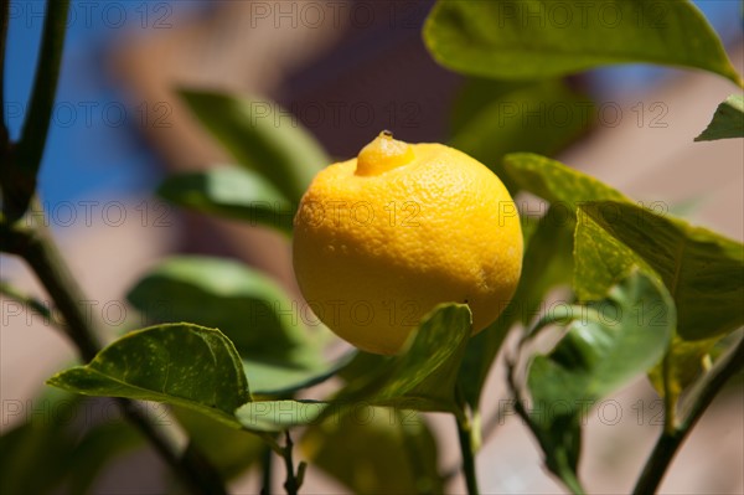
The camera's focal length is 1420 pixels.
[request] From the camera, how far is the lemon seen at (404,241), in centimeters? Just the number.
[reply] 38.8
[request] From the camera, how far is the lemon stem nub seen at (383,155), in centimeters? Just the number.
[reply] 41.2
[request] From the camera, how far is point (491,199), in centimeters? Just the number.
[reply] 40.3
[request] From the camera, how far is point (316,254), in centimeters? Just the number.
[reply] 39.5
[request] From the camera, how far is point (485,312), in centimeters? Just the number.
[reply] 40.5
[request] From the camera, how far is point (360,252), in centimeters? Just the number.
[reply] 38.9
